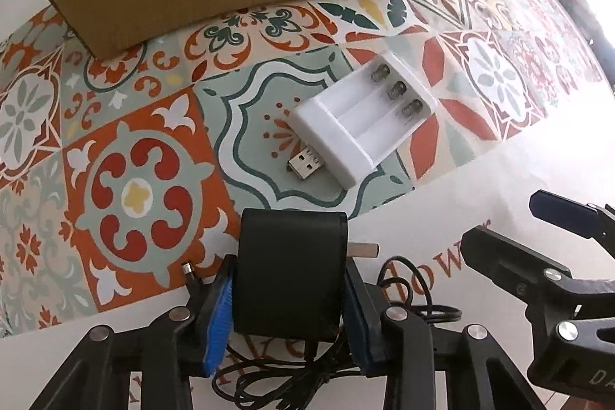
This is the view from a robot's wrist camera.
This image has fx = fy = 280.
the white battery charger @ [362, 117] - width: 47 mm
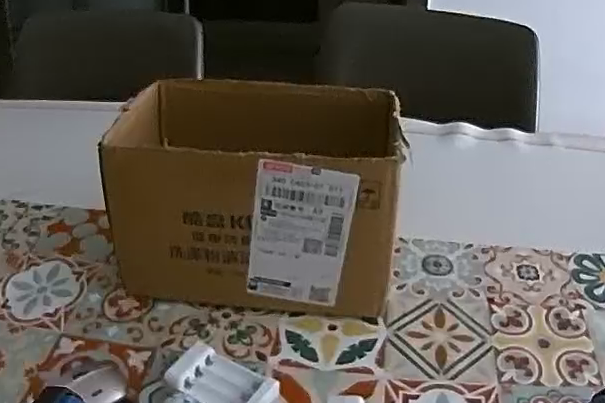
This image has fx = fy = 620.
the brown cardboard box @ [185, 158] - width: 229 mm
